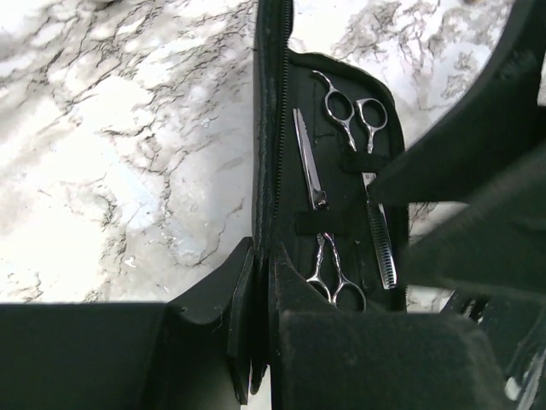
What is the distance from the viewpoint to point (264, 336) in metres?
0.117

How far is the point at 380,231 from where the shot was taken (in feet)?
0.773

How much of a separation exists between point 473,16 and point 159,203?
36.8 cm

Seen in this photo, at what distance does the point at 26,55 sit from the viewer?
7.86 inches

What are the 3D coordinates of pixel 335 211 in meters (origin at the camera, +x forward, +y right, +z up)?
(0.231, 0.042, -0.002)

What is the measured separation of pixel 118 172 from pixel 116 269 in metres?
0.057

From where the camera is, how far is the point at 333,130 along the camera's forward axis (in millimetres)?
249

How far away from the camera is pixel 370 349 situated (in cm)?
3.2

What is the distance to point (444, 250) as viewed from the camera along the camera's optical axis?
10.0cm

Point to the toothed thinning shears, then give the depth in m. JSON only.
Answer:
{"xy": [380, 239], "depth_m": 0.234}

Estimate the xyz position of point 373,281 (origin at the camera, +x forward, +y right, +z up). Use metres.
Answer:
(0.227, 0.067, -0.049)

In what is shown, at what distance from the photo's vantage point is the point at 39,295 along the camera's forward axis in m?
0.174

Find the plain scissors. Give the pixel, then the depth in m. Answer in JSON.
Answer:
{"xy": [309, 162], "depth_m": 0.234}

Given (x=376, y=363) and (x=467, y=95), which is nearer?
(x=376, y=363)

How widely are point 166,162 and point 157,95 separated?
47 mm

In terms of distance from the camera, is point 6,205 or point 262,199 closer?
point 262,199

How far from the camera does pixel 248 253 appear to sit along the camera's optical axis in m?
0.123

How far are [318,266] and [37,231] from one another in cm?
16.4

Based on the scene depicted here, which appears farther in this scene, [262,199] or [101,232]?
[101,232]
